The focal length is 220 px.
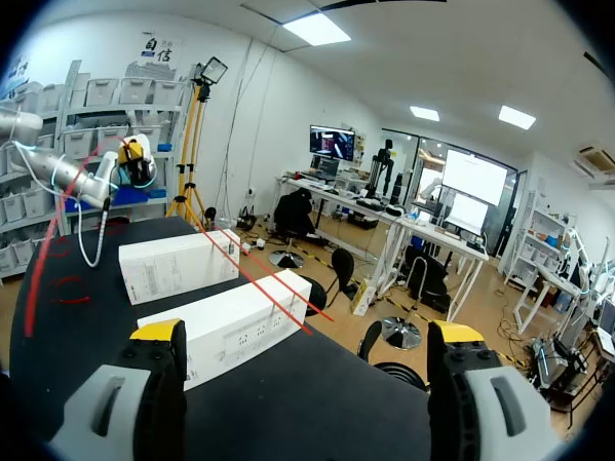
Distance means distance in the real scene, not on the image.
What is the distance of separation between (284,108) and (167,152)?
6.677 ft

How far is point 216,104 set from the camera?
2.10m

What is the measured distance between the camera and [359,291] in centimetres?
162.5

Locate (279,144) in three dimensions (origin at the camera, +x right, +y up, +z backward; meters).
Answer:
(-0.426, 1.326, -3.129)

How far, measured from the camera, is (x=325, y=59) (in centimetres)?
249.1

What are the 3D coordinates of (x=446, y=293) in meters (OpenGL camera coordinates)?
(0.906, -0.409, -1.164)

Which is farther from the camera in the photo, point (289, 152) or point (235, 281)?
point (289, 152)

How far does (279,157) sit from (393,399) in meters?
3.34

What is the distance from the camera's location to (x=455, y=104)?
252.2 cm

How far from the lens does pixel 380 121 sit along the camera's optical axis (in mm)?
5392

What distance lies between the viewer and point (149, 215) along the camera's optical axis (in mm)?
1934

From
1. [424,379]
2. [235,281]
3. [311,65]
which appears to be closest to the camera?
[235,281]

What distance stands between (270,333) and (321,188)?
201.8 centimetres

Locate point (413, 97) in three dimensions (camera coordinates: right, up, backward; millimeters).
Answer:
(1928, 2434, -3052)

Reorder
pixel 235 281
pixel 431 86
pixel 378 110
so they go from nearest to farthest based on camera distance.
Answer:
pixel 235 281 < pixel 431 86 < pixel 378 110

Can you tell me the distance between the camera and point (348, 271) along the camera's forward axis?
961mm

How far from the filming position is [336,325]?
1.46m

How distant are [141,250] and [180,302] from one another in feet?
0.45

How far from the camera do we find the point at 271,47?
222.7cm

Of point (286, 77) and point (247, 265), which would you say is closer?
point (247, 265)

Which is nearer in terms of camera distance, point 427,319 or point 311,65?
point 427,319

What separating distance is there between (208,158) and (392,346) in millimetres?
2690

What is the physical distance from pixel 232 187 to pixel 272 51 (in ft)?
6.84
